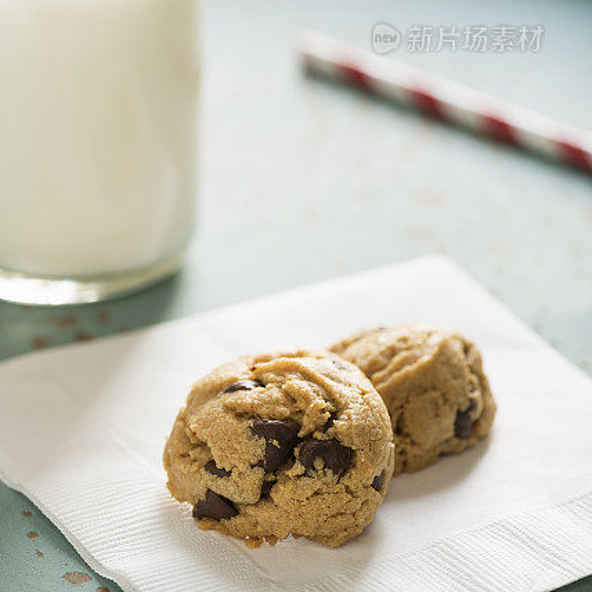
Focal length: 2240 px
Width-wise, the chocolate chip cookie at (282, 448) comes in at 0.045 m.
